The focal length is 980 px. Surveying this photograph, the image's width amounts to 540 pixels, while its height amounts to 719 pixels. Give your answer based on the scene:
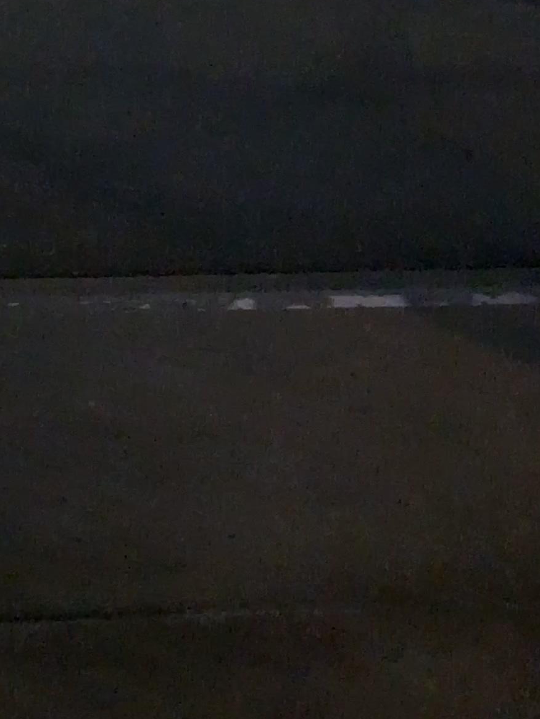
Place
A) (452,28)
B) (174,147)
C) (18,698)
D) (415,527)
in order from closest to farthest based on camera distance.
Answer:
(18,698) < (415,527) < (174,147) < (452,28)

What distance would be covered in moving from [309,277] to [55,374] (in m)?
0.76

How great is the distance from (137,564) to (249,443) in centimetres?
38

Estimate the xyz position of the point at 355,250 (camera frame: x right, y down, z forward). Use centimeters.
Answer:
(25, -32, 289)

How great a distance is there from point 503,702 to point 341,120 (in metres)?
2.56

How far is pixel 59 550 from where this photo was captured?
68.3 inches

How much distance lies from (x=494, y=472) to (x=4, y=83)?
106 inches

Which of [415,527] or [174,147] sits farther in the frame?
[174,147]

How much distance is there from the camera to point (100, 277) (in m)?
2.62

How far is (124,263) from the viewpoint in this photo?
2.80 meters

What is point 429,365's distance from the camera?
2224 mm

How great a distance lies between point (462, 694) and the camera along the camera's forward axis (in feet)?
5.12

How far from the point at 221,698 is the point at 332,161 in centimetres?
224

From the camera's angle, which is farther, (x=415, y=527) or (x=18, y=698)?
(x=415, y=527)

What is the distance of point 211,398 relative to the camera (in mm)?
2089

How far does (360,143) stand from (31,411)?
1927mm

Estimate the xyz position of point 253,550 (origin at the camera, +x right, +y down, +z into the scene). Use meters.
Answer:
(-0.03, 0.34, 1.77)

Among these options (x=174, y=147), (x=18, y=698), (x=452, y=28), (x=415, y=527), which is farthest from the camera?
(x=452, y=28)

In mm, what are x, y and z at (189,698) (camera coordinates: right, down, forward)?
(-125, 520, 1520)

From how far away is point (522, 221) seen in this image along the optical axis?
123 inches

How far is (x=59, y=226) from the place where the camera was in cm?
293

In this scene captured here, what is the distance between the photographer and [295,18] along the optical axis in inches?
182

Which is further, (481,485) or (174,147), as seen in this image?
(174,147)
